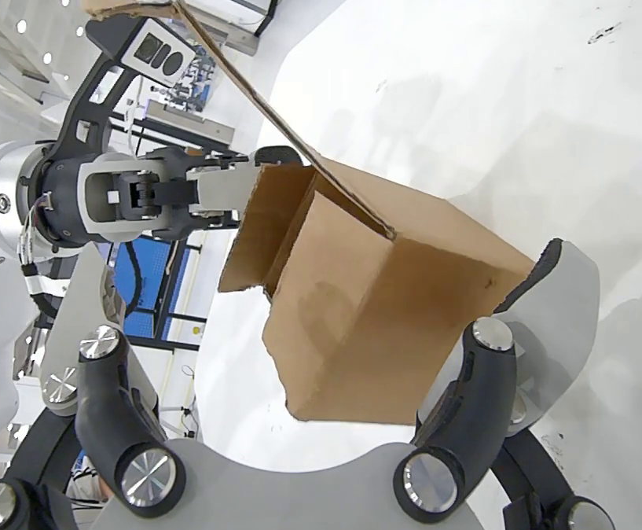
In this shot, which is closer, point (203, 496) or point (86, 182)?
point (203, 496)

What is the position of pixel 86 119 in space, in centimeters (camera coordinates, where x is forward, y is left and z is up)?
(22.9, 15.7, 9.3)

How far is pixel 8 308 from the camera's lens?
10.94 inches

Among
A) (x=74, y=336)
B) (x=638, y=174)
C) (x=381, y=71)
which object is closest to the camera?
(x=74, y=336)

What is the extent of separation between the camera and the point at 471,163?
0.199 metres

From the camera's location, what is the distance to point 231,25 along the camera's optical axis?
12.267 ft

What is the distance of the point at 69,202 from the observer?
0.200m

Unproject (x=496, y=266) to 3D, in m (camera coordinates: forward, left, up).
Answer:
(0.127, -0.056, -0.001)

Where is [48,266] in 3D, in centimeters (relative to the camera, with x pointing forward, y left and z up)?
(21.7, 16.6, -0.2)

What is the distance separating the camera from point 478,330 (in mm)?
81

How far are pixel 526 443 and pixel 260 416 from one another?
1.136 ft

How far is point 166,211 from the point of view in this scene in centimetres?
18.8

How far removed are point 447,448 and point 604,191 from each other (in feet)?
0.399

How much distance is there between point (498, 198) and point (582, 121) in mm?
47

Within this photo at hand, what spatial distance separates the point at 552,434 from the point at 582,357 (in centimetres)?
7.8

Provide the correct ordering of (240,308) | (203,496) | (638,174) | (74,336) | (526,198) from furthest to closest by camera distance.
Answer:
1. (240,308)
2. (526,198)
3. (638,174)
4. (74,336)
5. (203,496)

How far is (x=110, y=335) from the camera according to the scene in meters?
0.085

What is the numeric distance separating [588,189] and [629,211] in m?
0.017

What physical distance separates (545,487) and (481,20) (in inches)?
9.10

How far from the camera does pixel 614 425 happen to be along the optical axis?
123 millimetres

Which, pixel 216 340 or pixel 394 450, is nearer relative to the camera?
pixel 394 450

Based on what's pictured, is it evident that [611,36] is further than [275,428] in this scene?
No

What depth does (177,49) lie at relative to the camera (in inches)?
8.73
